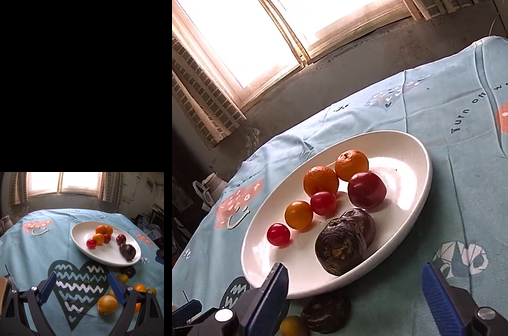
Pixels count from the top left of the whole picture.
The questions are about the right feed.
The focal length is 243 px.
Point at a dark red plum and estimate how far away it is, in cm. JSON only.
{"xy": [366, 189], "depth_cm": 24.5}
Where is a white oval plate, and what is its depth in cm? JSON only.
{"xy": [400, 199], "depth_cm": 24.9}
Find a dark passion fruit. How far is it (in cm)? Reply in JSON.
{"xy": [326, 312], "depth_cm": 18.2}
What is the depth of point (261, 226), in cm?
33.4
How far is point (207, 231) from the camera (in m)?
0.499
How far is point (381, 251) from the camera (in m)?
0.176
